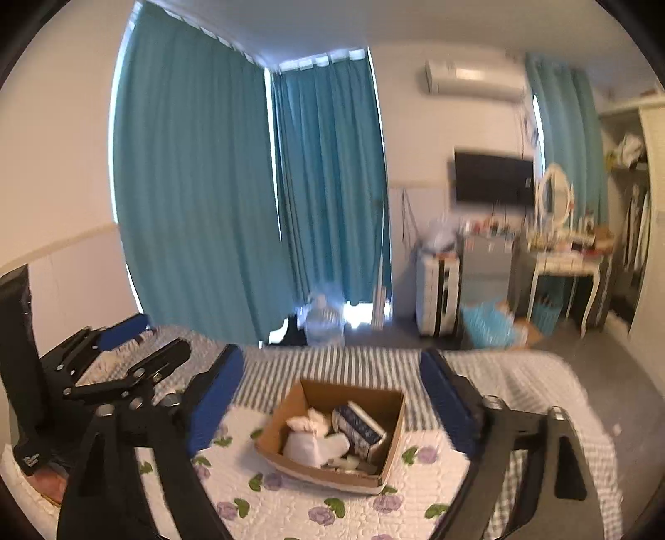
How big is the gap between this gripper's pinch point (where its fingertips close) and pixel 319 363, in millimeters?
587

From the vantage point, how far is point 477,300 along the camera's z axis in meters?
1.64

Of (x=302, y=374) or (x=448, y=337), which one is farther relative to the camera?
(x=448, y=337)

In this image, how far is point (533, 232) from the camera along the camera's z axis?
61.02 inches

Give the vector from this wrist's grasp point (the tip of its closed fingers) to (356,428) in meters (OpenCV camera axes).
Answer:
(0.042, 0.226, 0.266)

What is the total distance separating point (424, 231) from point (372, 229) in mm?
448

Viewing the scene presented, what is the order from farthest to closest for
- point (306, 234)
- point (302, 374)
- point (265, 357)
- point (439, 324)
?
point (306, 234) → point (439, 324) → point (265, 357) → point (302, 374)

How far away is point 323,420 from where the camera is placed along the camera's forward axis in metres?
0.44

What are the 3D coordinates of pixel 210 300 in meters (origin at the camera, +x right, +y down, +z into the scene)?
(-0.708, 0.128, 1.375)

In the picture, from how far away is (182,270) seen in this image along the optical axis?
1.17 m

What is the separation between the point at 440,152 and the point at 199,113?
5.737 ft

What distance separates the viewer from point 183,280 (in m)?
1.18

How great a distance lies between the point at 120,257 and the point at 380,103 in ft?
6.88

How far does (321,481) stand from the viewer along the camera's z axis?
33.2 cm

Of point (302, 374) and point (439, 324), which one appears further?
point (439, 324)

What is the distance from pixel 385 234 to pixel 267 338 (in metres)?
1.29

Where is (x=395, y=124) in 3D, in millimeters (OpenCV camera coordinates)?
(522, -1256, 1765)

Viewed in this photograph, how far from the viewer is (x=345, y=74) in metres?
1.73

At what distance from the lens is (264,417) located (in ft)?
1.72

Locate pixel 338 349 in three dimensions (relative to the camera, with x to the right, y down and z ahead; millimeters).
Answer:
(20, 207, 737)

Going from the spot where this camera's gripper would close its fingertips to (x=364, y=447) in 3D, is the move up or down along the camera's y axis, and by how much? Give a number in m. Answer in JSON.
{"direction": "down", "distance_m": 0.248}

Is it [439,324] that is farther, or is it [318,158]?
[318,158]

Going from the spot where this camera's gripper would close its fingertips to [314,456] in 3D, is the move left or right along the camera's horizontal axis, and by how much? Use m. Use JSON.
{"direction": "left", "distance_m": 0.031}

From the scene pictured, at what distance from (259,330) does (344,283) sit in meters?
0.90

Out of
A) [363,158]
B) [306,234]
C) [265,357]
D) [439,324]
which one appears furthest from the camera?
[306,234]

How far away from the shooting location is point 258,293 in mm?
1856

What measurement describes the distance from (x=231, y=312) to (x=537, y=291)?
2342 millimetres
